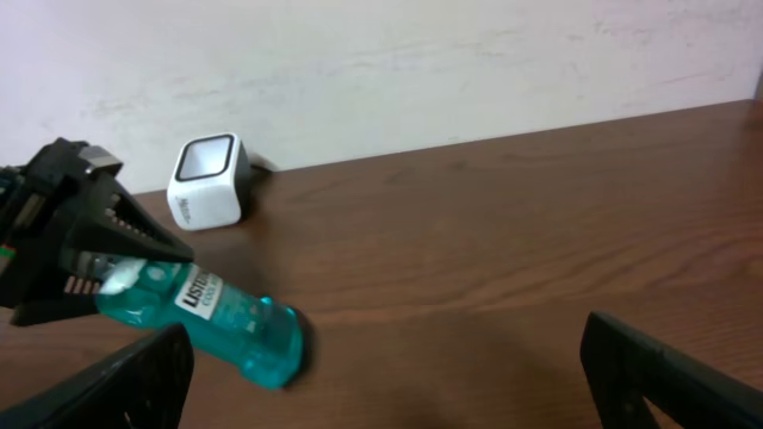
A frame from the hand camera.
Where does the mouthwash bottle lie, in meters, relative to the point between the gripper's closed fingertips? Use camera axes x right, y down, z forward. Answer: (-0.131, 0.014, 0.134)
What move, in meters along the camera axes (x right, y down, z forward), would bring the gripper's fingertips exactly to the white cube-shaped scanner? Answer: (-0.203, -0.069, 0.373)
